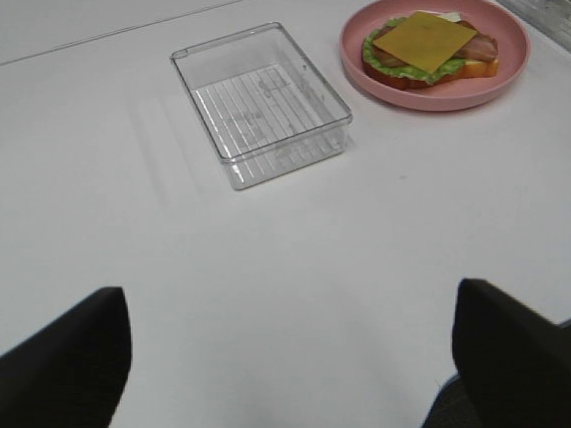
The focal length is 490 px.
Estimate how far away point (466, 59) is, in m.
0.547
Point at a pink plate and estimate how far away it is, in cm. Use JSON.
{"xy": [462, 94], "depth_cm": 53.8}
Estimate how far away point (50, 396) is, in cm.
8.4
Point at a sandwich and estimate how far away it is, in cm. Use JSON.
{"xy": [420, 50], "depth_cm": 54.7}
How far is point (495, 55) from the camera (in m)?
0.546
